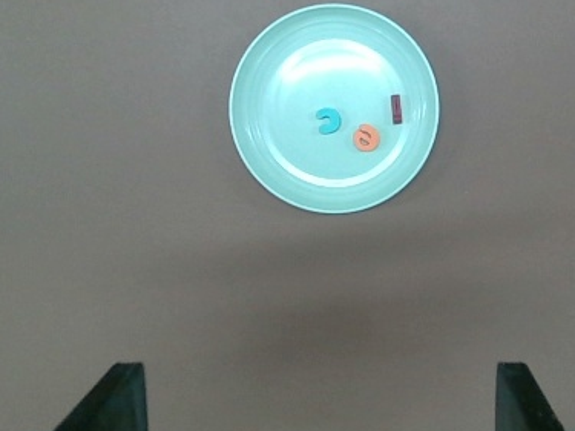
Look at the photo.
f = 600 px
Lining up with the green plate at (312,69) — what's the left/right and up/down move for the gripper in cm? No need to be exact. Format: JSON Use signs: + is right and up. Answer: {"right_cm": -4, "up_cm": 10}
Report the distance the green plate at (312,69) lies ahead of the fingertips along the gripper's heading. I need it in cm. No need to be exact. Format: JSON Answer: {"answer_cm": 42}
